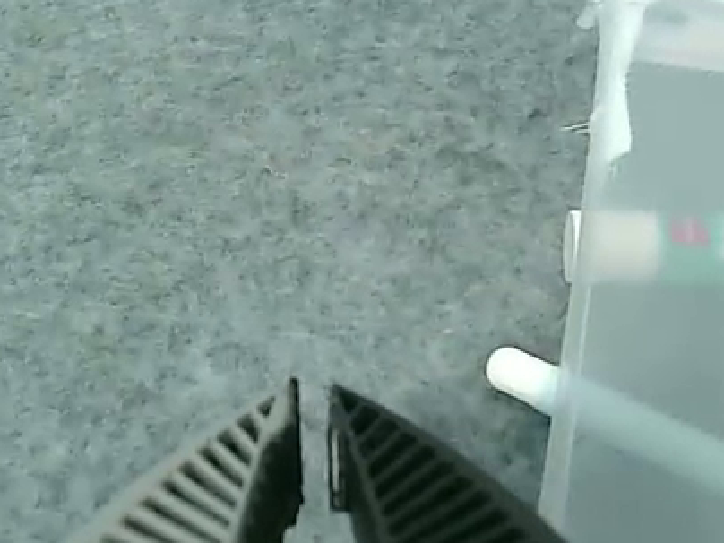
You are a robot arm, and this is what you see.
Tell me how much more distant pixel (339, 70) is than pixel (198, 293).
a. 0.106 metres
b. 0.184 metres
c. 0.060 metres
d. 0.035 metres
d
How far from the camera would you say pixel (405, 490) is?
a. 0.207 metres
b. 0.104 metres
b
Let me know the depth of pixel (556, 291).
a. 0.110 metres
b. 0.205 metres
c. 0.059 metres
b
distance pixel (198, 293) and pixel (631, 337)
a. 0.189 metres
b. 0.321 metres
c. 0.111 metres
d. 0.065 metres
c
If you measured straight from pixel (405, 490) to pixel (556, 291) with a ruler, what would you get?
a. 0.260 metres
b. 0.112 metres
c. 0.171 metres
b
How much is the distance from pixel (162, 296) to pixel (339, 70)?
a. 0.089 metres
b. 0.043 metres
a
